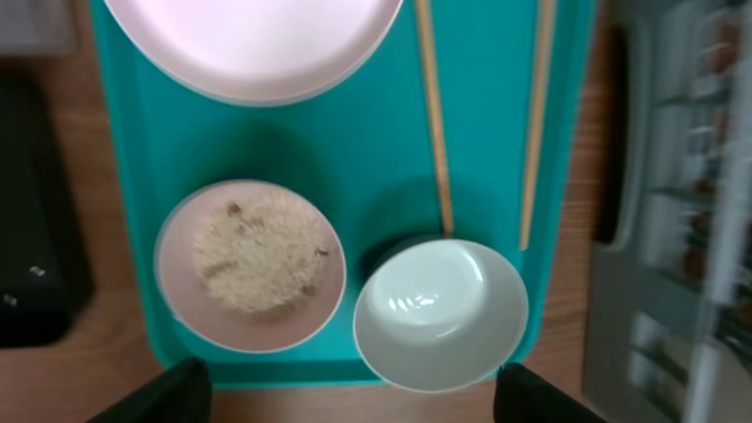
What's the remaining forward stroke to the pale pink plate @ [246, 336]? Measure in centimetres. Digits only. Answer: 16.3
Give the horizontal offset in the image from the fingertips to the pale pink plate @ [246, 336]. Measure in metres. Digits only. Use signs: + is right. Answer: -0.077
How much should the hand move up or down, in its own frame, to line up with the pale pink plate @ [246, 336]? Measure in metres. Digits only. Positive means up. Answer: -0.124
